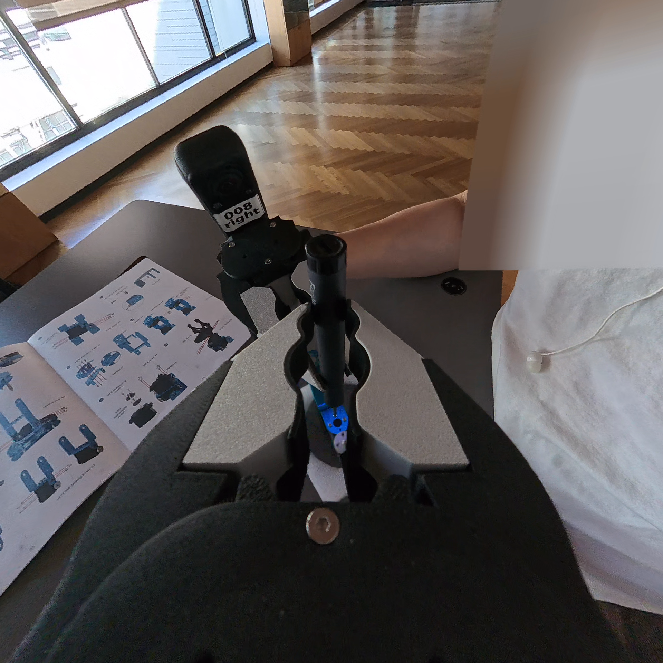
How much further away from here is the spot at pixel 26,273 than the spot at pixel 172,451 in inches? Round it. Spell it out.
Eighty-four inches

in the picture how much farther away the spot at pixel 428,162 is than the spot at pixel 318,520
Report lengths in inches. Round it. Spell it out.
One hundred three inches

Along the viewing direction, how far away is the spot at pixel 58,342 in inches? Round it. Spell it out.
Sixteen inches

